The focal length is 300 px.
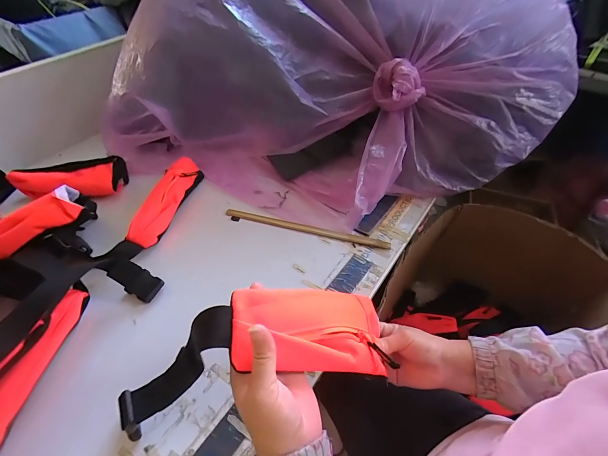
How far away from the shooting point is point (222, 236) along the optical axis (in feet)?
1.961

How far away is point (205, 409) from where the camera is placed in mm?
409

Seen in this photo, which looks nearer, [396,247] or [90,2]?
[396,247]

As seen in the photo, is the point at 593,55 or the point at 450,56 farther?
the point at 593,55

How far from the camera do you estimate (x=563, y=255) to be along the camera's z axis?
1.089m

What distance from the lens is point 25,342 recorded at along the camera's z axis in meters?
0.413

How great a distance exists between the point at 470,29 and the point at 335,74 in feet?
0.894

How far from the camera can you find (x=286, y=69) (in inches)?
23.75

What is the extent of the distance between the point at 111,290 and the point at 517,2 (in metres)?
0.924

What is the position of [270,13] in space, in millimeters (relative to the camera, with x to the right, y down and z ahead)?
(-70, -445, 628)

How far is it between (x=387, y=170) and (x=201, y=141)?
42.8 centimetres

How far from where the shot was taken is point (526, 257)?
43.83 inches

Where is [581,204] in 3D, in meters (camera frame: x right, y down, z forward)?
(1.108, -0.093, 1.206)

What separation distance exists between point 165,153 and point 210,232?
28.7 cm

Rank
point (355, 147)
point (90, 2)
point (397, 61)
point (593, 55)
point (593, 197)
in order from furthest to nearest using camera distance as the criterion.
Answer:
point (90, 2), point (593, 197), point (593, 55), point (355, 147), point (397, 61)

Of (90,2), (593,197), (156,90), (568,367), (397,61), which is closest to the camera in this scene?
(568,367)

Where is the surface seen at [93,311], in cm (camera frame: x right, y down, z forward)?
(-34.3, 13.5, 49.3)

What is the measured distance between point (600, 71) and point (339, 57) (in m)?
1.035

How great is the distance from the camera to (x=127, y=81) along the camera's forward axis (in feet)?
1.973

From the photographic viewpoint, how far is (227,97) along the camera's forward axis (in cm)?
63.5

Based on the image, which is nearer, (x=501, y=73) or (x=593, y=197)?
(x=501, y=73)

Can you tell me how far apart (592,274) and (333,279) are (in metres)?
1.144

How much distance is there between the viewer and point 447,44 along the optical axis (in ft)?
1.948
